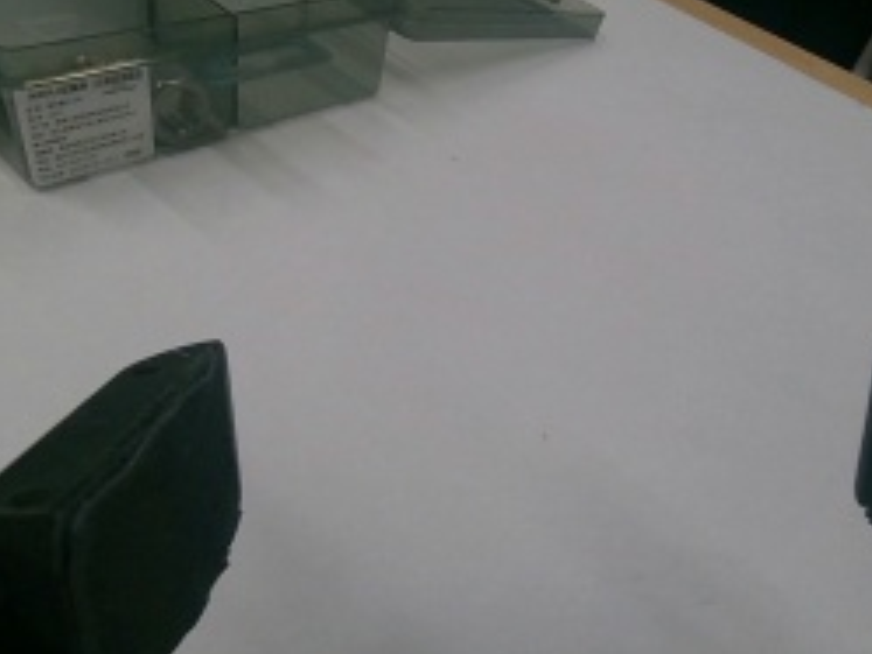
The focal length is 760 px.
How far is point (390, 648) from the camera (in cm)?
14.3
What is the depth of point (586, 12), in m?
0.361
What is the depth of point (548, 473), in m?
0.180
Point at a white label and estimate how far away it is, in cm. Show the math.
Location: (82, 110)
Edge pixels: (24, 136), (148, 114)
Size in pixels = sqrt((148 - 24)^2 + (136 - 114)^2) = 126 px
Real size: about 3.2 cm
Depth = focal length * real size / size in pixels = 760 * 3.2 / 126 = 19.3 cm
